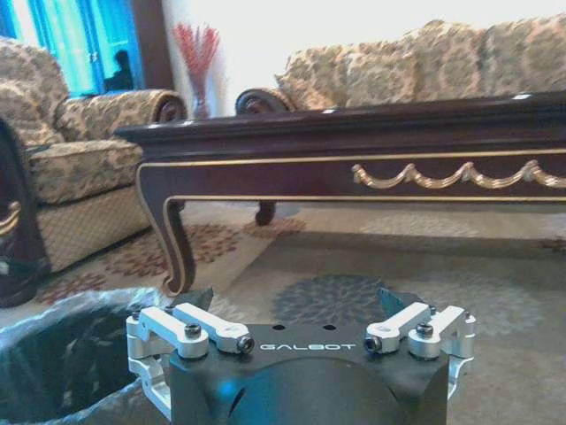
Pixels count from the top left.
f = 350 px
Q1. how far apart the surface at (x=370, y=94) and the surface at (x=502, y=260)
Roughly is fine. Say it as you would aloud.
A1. one hundred forty-two centimetres

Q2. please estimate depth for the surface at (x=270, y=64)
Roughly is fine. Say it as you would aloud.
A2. two hundred eighty-four centimetres

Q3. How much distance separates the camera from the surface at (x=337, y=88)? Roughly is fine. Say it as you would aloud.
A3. two hundred thirty-nine centimetres

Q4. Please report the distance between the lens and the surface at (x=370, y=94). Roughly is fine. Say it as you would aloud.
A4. two hundred twenty centimetres

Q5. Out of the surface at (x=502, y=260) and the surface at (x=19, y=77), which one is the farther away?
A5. the surface at (x=19, y=77)

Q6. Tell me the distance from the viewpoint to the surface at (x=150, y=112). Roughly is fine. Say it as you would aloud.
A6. one hundred sixty-three centimetres

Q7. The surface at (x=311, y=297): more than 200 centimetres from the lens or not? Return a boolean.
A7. false

